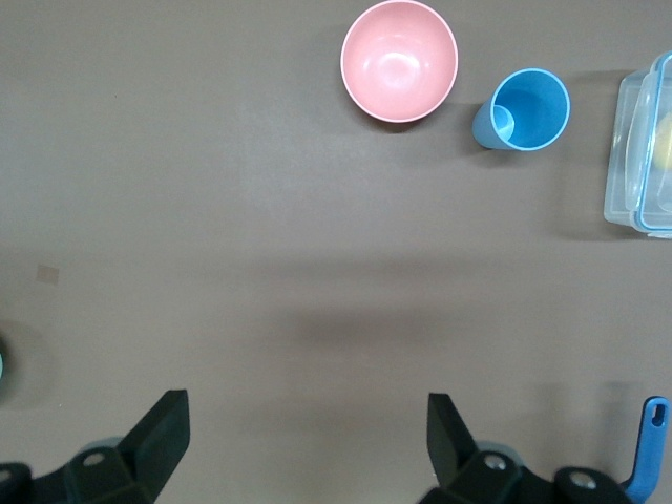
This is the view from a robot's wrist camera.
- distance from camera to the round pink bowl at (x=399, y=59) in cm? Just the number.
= 49.8
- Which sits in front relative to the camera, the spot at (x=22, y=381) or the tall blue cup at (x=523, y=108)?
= tall blue cup at (x=523, y=108)
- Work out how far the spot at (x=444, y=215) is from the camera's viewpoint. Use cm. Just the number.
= 53.9
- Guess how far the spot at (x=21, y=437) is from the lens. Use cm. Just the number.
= 59.0
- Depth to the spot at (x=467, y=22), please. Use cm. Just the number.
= 50.5
